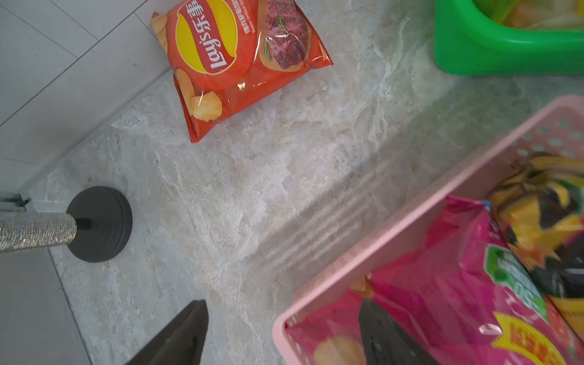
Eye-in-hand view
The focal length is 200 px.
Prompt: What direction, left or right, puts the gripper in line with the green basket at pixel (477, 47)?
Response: right

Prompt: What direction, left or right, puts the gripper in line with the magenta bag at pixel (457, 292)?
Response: right

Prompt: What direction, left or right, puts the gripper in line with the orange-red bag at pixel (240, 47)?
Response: left

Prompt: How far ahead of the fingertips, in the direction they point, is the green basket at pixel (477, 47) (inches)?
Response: 6.9 in

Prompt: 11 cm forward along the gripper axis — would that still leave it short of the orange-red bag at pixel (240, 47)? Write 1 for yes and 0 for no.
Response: 1

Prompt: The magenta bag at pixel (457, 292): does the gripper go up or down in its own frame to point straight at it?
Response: down

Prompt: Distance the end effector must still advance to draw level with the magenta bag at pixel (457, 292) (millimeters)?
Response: 48 mm

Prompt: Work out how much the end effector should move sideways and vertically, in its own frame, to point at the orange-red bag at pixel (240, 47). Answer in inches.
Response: left by 2.1 in, up by 4.8 in

